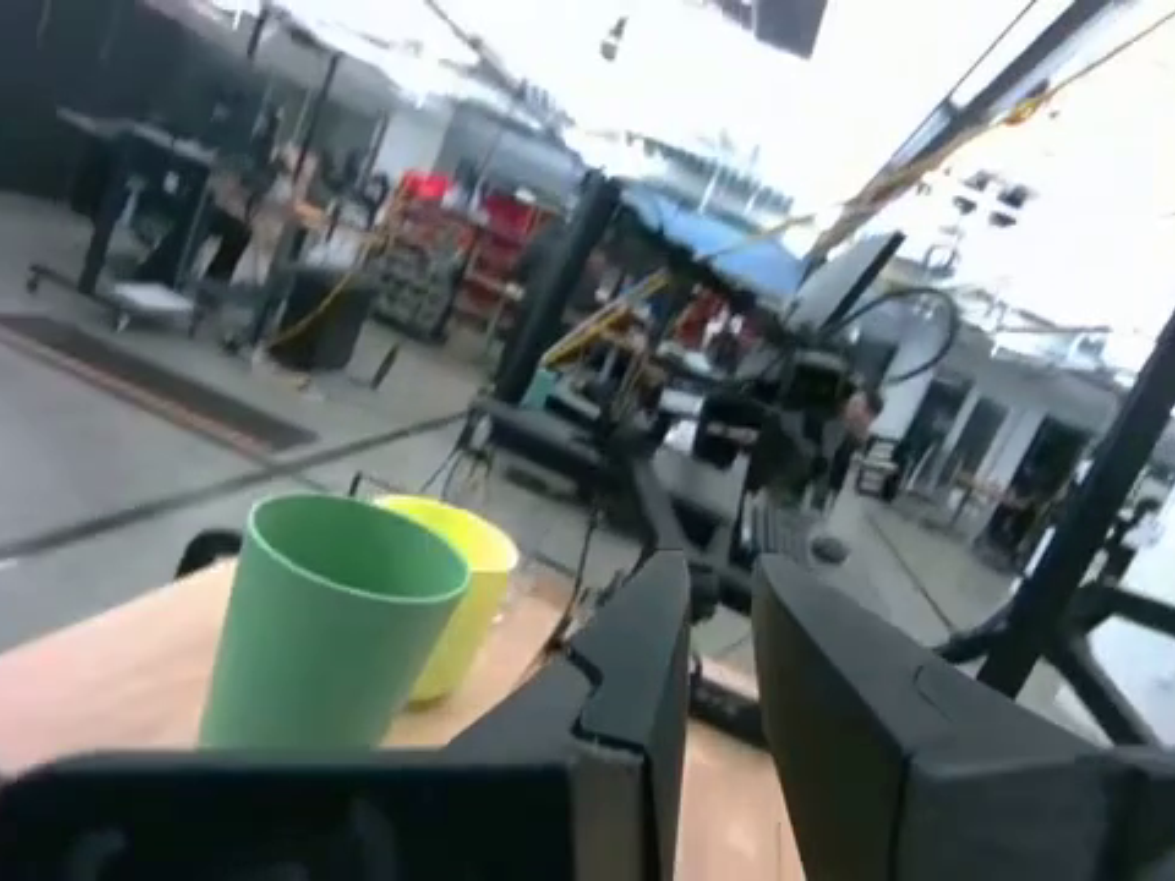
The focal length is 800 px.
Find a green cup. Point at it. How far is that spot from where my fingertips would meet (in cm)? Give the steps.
Where the fingertips would meet: pixel (724, 586), depth ≈ 11.0 cm
Green cup: pixel (346, 591), depth ≈ 26.6 cm
Forward = object depth − fingertip depth = 26.6 − 11.0 = 15.6 cm
Right of the fingertips ≈ -11.2 cm
Down from the fingertips ≈ 2.9 cm
Straight-line distance = √(forward² + right² + down²) = √(15.6² + (-11.2)² + 2.9²) = 19.4 cm
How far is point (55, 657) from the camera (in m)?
0.352
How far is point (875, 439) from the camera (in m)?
0.707
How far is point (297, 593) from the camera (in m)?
0.265
